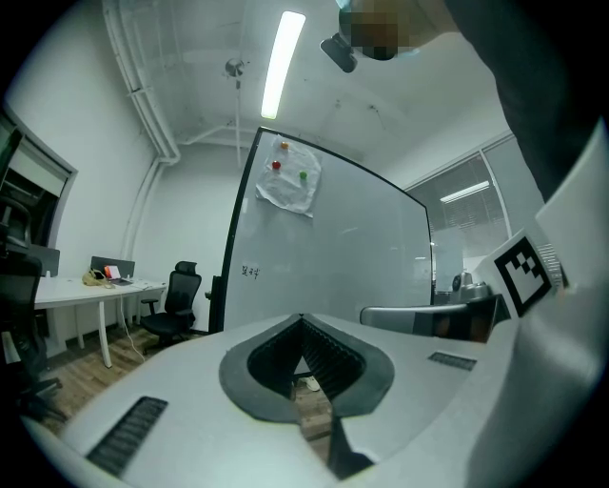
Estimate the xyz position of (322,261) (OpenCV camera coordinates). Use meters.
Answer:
(0.063, 0.059, 0.479)

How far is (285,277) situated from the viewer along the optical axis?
16.69 inches

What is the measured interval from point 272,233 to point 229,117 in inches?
110.11

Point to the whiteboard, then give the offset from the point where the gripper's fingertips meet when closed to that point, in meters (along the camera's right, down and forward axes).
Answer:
(324, 257), offset (0.062, -0.007, 0.374)

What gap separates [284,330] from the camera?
84 mm

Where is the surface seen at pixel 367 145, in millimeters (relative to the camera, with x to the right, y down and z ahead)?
(1262, -1936, 2353)

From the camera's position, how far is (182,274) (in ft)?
4.887

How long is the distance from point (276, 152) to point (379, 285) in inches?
26.72

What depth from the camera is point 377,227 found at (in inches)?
24.17

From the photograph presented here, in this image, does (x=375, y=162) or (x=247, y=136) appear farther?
(x=375, y=162)

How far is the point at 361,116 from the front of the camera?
1820 mm

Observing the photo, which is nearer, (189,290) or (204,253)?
(189,290)

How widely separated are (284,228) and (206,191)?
2406mm

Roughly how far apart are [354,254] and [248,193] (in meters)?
0.436

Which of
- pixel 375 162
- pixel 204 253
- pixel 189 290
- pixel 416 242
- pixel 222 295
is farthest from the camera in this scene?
pixel 375 162

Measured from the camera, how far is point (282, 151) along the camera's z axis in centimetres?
48.5

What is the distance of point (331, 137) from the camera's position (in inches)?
91.37

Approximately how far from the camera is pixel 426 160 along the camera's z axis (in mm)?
1496
